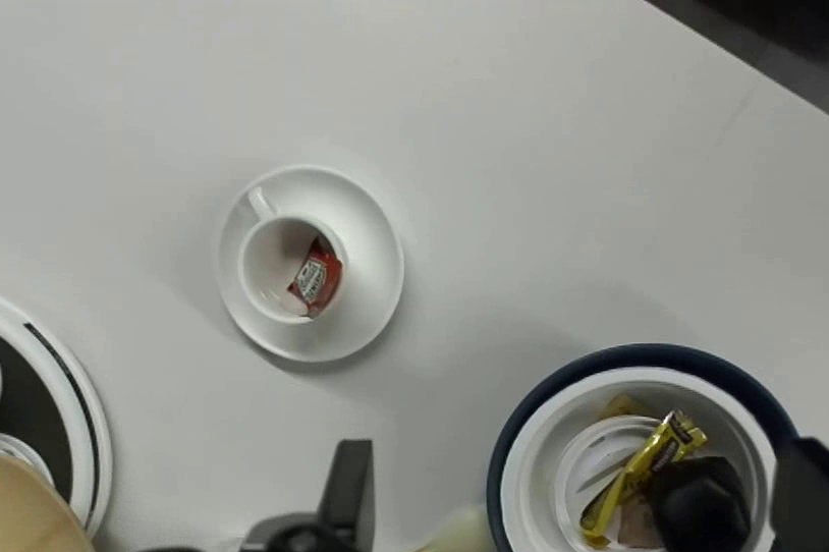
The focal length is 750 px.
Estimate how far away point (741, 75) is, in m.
0.429
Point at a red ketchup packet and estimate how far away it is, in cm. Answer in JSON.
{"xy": [316, 281], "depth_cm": 42.9}
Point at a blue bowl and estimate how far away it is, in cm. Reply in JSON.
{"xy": [687, 360], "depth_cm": 40.0}
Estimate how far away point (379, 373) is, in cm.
48.9
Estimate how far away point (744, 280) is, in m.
0.448
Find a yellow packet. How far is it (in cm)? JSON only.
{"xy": [673, 441], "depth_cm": 44.1}
